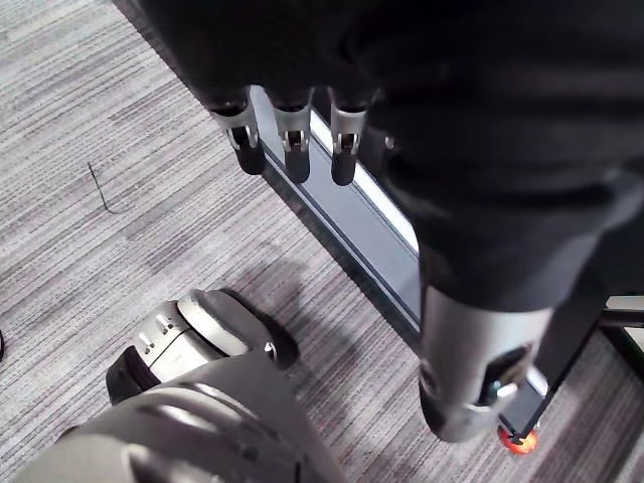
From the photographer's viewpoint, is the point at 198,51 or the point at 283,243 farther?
the point at 283,243

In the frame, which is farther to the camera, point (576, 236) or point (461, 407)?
point (461, 407)

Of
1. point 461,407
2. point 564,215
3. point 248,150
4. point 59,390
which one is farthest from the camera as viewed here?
point 59,390

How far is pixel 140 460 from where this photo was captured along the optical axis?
11.4 centimetres

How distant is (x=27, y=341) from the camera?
46.7 cm

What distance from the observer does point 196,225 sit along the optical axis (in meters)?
0.548

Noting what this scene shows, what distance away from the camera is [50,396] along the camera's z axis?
462 mm

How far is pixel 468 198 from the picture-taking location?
64 mm

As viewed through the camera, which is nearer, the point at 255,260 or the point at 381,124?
the point at 381,124

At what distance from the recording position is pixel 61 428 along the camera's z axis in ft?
1.500

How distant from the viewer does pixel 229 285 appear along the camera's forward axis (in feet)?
1.772

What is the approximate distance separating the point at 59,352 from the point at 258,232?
359 mm

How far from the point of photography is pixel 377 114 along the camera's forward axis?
0.068 meters

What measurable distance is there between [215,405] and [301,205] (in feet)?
1.524

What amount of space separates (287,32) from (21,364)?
2.124 ft

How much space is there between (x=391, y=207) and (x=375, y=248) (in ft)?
0.222

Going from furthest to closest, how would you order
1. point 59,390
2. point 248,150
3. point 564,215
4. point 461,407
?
point 59,390
point 248,150
point 461,407
point 564,215

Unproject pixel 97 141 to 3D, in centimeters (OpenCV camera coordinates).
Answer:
(-41.6, -19.6, 54.1)

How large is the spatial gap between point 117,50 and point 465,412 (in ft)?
2.594

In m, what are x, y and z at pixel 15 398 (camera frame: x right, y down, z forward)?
(-0.477, 0.223, 0.451)

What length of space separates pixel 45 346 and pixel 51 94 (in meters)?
0.440

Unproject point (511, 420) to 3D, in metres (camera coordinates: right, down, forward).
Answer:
(0.271, 0.253, 0.457)

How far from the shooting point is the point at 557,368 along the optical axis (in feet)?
1.600
